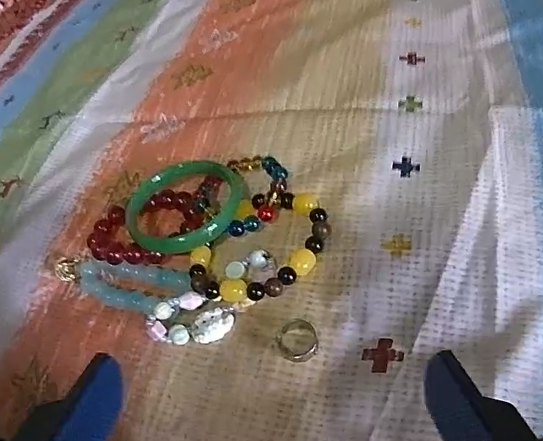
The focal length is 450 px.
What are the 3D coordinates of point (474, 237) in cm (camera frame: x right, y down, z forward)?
(10.6, 0.8, 21.7)

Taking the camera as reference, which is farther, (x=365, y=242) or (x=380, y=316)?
(x=365, y=242)

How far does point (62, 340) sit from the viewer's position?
246 millimetres

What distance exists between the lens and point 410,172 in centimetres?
25.5

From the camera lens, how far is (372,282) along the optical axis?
22.0cm

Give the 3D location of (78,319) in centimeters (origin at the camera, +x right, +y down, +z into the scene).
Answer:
(-11.9, 6.0, 25.3)

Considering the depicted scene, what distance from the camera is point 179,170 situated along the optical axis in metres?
0.294

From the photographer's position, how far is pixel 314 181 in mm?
269

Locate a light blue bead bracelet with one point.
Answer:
(128, 298)

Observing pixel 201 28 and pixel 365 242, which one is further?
pixel 201 28

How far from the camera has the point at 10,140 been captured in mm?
410

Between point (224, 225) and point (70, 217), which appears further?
point (70, 217)

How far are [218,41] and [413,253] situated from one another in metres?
0.299

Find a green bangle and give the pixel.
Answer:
(184,207)

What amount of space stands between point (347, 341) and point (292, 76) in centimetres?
22.1

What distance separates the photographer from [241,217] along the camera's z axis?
262 millimetres

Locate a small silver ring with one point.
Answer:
(296, 340)

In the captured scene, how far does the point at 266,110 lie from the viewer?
325 mm

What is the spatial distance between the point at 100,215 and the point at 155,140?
0.248 feet

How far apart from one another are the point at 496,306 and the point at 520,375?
0.124 ft
